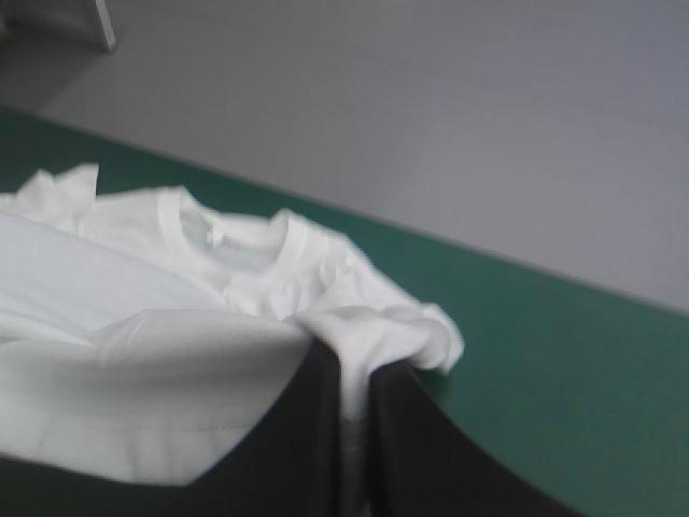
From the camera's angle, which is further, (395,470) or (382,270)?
(382,270)

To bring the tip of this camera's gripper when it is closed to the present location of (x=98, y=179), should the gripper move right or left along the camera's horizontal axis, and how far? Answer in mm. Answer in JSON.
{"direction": "left", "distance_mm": 317}

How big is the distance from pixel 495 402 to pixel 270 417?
495 millimetres

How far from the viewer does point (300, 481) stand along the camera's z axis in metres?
0.066

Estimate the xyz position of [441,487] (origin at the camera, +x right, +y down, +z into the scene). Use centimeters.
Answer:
(1.2, 3.1, 6.5)

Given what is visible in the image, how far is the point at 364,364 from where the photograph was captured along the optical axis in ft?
0.339

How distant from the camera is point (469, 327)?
1.906 ft

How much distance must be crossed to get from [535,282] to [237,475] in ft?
1.977

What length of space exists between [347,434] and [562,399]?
50.2 centimetres

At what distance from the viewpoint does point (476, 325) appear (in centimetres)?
58.3

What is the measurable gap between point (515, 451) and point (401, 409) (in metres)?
0.477

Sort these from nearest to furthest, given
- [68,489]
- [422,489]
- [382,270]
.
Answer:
[422,489], [68,489], [382,270]

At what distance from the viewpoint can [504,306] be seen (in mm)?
600

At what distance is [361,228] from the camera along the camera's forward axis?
659 mm

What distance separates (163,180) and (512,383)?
48.8 cm

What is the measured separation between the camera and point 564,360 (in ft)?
1.846

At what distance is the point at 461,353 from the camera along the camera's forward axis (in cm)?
56.1

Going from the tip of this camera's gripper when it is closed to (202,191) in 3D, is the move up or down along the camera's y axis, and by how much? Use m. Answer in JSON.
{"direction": "up", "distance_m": 0.087}

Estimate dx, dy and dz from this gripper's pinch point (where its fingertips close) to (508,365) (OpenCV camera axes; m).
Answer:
(0.171, 0.106, 0.434)

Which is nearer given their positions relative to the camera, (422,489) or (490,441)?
(422,489)

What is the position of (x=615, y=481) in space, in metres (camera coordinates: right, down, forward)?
(0.248, 0.227, 0.490)

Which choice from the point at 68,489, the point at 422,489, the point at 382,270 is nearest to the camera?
the point at 422,489

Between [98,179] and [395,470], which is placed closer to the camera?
[395,470]

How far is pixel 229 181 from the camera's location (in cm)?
69.9

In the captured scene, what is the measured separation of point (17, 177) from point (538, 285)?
65.9 centimetres

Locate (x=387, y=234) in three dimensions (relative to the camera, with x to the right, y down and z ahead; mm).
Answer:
(54, 1, 657)

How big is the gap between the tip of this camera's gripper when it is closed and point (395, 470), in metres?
0.053
